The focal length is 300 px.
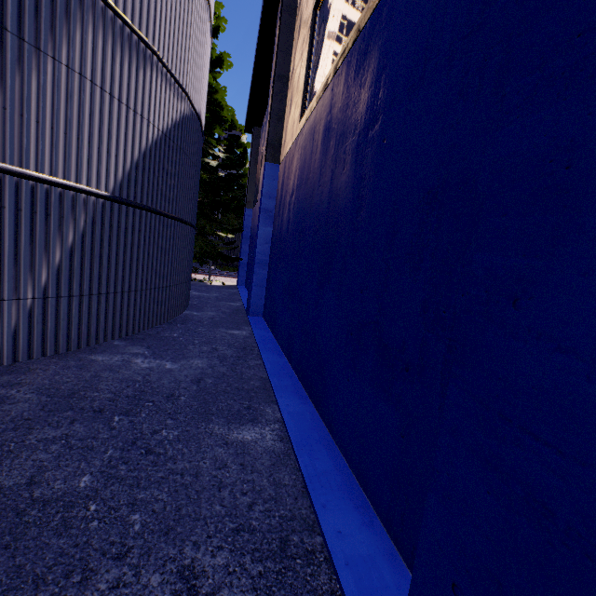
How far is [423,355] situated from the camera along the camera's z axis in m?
2.10

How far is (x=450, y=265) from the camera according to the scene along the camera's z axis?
1932mm

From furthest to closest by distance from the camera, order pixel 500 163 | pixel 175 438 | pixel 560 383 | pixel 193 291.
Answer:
pixel 193 291
pixel 175 438
pixel 500 163
pixel 560 383

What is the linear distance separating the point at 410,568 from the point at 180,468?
203 cm

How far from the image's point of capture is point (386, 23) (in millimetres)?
3139

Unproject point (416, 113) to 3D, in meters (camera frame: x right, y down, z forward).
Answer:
(0.98, -1.52, 2.46)

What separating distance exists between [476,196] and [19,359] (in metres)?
6.22

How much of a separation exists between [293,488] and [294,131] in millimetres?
7735

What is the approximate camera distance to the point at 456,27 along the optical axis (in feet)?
6.84

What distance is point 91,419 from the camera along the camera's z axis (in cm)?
336

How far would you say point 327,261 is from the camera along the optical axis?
4262 millimetres

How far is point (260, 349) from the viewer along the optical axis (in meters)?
6.56

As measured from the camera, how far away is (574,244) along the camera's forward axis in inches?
31.9

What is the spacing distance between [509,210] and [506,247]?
0.40 feet

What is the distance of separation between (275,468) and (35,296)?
4543mm

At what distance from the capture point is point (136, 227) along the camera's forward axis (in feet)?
20.6

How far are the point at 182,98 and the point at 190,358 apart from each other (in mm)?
6412

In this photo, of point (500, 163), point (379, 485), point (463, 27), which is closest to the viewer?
point (500, 163)

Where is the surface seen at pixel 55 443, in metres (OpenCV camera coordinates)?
(-2.37, 1.42, 2.91)

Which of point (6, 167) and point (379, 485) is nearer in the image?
point (379, 485)

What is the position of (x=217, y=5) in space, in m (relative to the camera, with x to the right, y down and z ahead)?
(-4.24, -15.43, 15.70)

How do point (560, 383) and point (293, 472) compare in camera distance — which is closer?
point (560, 383)
